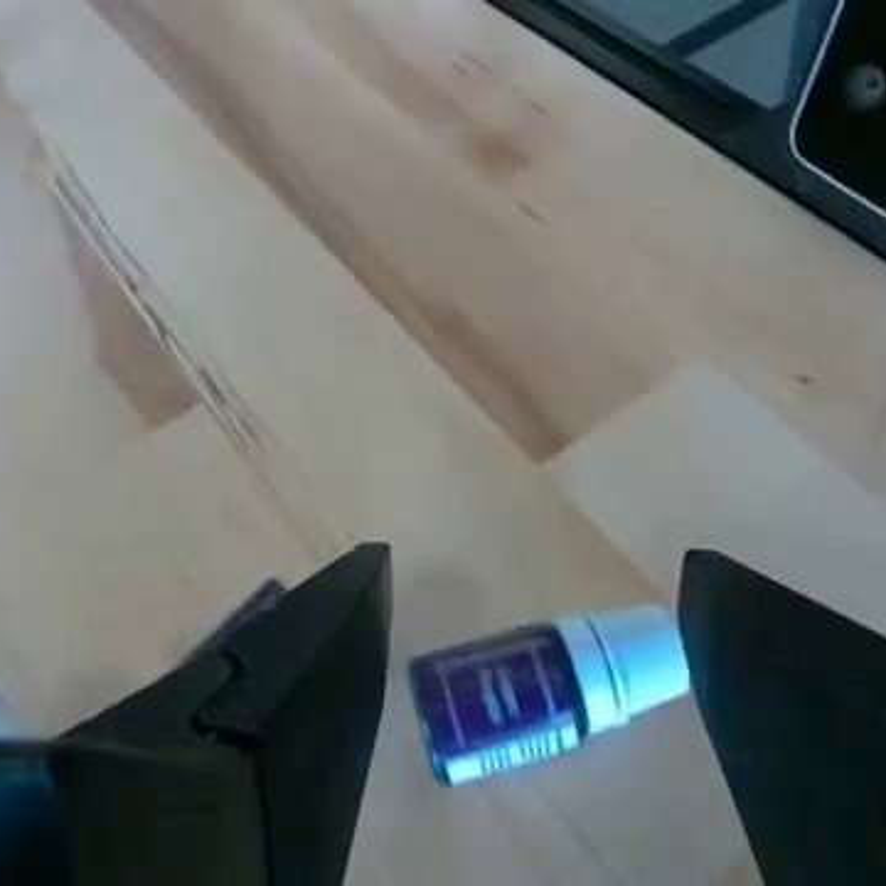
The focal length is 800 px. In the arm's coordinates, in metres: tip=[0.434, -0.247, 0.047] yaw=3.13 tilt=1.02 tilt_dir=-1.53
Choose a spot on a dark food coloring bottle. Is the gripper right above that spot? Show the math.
Dark food coloring bottle: at (525, 690)
Where the gripper would land: (556, 678)
Error right in the image ≈ -0.006 m
Error up in the image ≈ -0.002 m
Image right, in the arm's axes = (cos(yaw), sin(yaw)) = (cos(3.13), sin(3.13)) = (-1.000, 0.012)
Image up, in the arm's axes = (-sin(yaw), cos(yaw)) = (-0.012, -1.000)
Move = error right × image right + error up × image up = -0.006 × (-1.000, 0.012) + (-0.002) × (-0.012, -1.000) = (0.006, 0.002) m
Goal = tip + move = (0.434, -0.247) + (0.006, 0.002) = (0.440, -0.245) m
Distance to move = √(0.006² + 0.002²) = 0.006 m
Lined up (within 0.02 m)? 0.006 < 0.02, so yes
